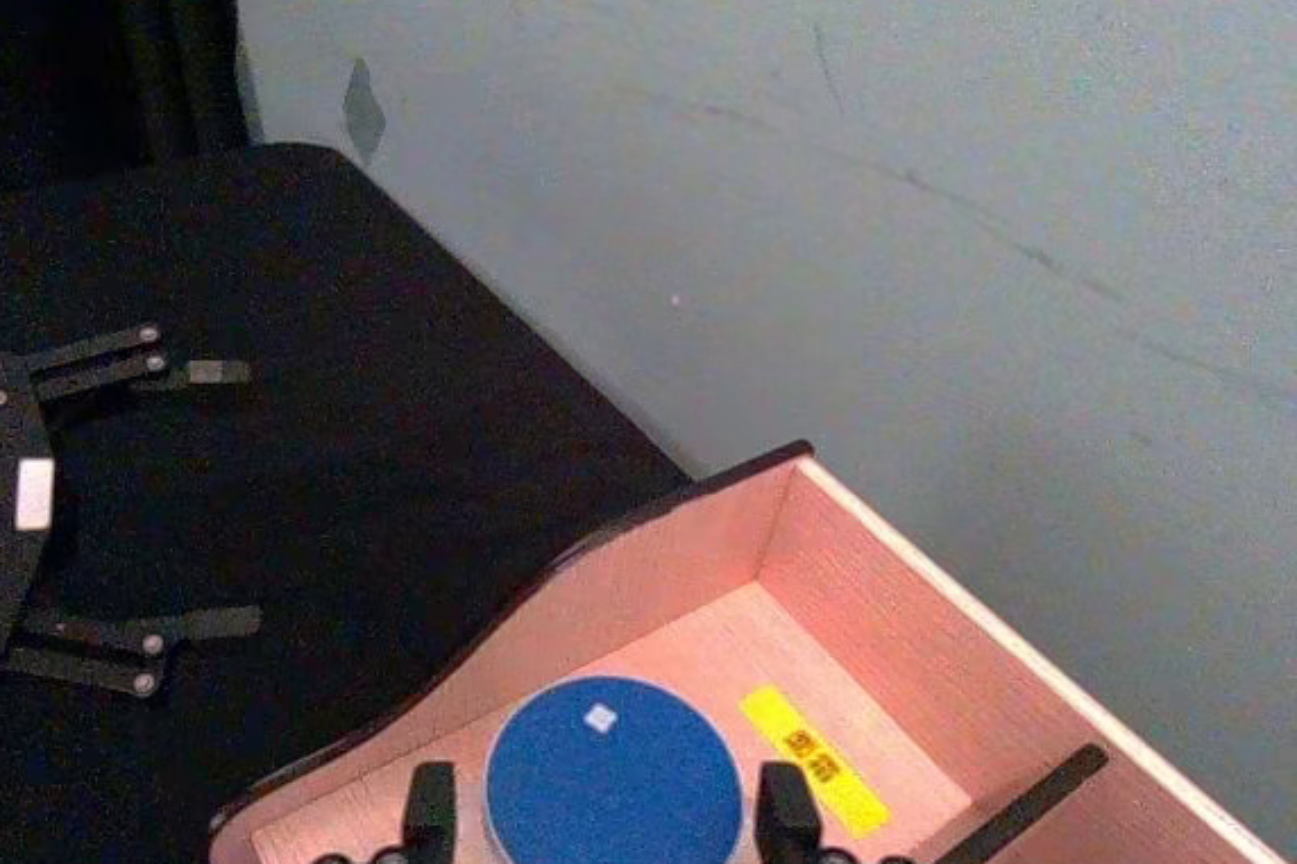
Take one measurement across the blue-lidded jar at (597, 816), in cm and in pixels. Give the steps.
Actual size ≈ 5.0 cm
Endpoints: (484, 816), (742, 816)
Size in the image = 742 - 484 = 258 px
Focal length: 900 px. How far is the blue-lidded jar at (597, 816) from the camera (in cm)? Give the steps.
Depth = focal length * actual size / size in the image = 900 * 5.0 / 258 = 17.4 cm
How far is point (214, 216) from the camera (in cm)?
60.6
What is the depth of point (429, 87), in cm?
54.7
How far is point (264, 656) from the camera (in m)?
0.360
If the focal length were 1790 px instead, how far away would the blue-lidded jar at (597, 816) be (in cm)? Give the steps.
Depth = focal length * actual size / size in the image = 1790 * 5.0 / 258 = 34.7 cm
